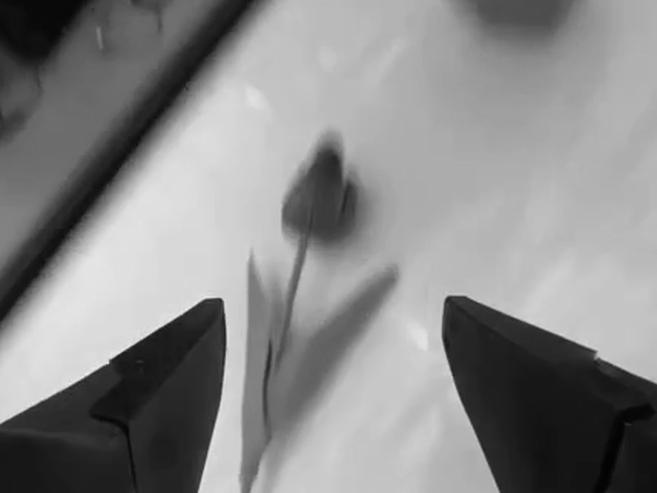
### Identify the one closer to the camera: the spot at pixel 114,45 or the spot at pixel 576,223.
the spot at pixel 576,223

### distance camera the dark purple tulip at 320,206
0.247 meters

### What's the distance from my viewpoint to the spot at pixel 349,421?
0.234 meters

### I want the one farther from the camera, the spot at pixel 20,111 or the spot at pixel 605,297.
the spot at pixel 20,111

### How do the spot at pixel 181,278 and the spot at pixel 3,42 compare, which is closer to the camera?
the spot at pixel 181,278

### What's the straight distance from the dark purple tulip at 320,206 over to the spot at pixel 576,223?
0.115 meters

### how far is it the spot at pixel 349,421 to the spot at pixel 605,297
0.122 meters

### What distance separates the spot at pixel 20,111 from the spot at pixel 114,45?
0.509 meters

